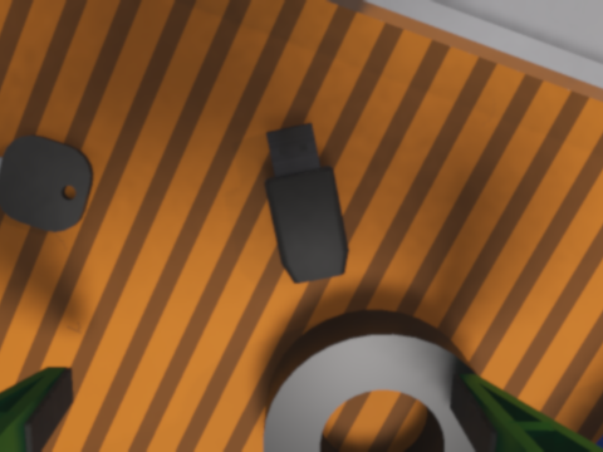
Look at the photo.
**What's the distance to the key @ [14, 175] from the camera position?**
15.0 cm

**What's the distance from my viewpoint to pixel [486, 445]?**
12.1 cm

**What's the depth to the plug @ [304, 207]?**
14.7 cm

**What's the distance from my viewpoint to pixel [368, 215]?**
15.7 cm

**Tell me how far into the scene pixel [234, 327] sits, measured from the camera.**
16.2 cm

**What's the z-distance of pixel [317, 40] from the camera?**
14.8 cm

